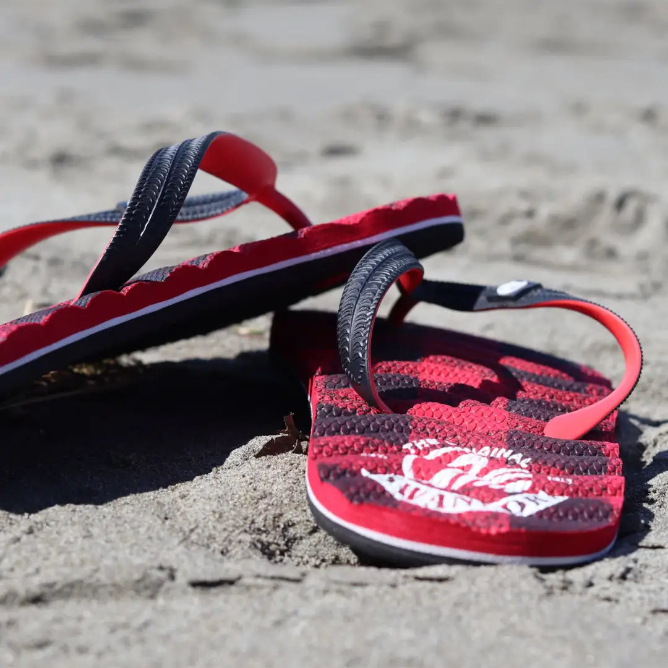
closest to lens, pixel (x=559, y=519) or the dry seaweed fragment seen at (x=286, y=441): pixel (x=559, y=519)
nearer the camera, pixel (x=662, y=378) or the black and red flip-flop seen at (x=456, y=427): the black and red flip-flop seen at (x=456, y=427)
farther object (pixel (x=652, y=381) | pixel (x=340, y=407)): pixel (x=652, y=381)
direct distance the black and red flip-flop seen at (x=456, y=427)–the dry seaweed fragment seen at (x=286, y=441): 5 centimetres
